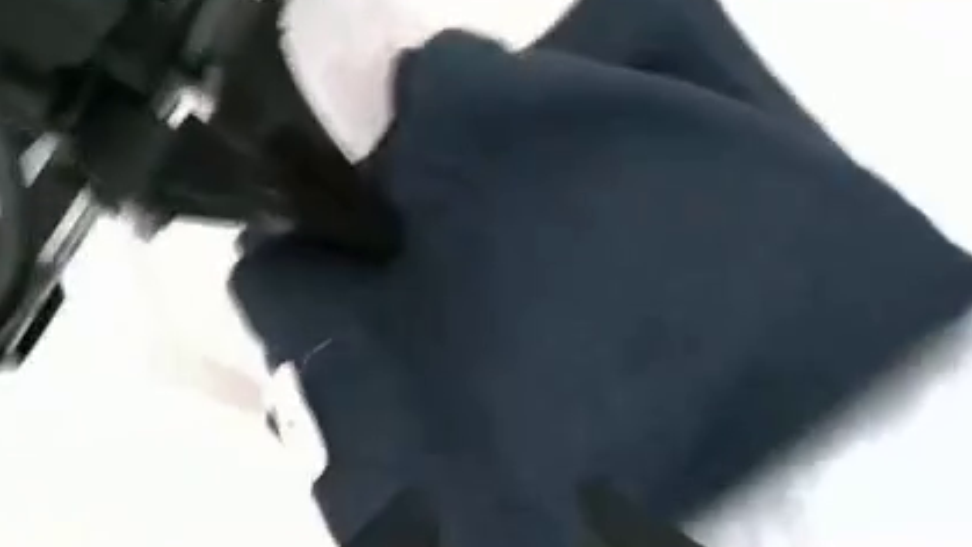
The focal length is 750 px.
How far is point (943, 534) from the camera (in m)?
0.17
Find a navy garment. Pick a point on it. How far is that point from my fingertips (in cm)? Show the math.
Where the fingertips would meet: at (499, 514), depth ≈ 10.9 cm
Navy garment: at (664, 279), depth ≈ 20.2 cm
Forward = object depth - fingertip depth = 20.2 - 10.9 = 9.3 cm
Right of the fingertips ≈ 5.3 cm
Down from the fingertips ≈ -4.7 cm
Straight-line distance = √(forward² + right² + down²) = √(9.3² + 5.3² + (-4.7)²) = 11.7 cm
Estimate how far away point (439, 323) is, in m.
0.24
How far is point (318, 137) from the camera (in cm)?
22.9
